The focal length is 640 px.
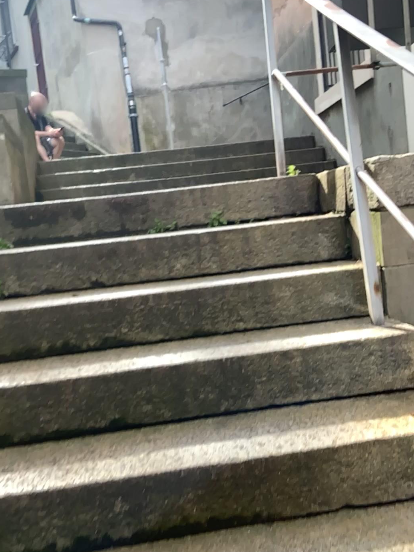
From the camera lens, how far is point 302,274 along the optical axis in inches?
83.8

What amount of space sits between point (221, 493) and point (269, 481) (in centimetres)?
12

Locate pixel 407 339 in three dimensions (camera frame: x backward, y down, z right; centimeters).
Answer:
(-185, 18, 58)

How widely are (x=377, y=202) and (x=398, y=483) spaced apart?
2.70 feet

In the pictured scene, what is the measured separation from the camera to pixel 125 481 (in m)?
1.46

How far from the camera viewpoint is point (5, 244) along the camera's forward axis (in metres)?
2.60

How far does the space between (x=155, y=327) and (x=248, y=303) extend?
312 mm

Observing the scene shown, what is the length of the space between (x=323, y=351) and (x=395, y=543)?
1.97 ft

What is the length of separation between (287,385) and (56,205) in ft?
4.38

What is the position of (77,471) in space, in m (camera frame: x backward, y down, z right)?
(-1.51, 0.46, -0.30)

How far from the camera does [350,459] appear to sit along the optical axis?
149 centimetres

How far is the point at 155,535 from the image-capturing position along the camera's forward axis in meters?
1.45

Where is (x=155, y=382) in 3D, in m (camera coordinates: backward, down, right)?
(-1.75, 0.29, -0.14)

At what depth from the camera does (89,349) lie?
2.05 m

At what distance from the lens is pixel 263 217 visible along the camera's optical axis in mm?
2604

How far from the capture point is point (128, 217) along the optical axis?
8.73 ft

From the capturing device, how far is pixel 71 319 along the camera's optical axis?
2.04 meters
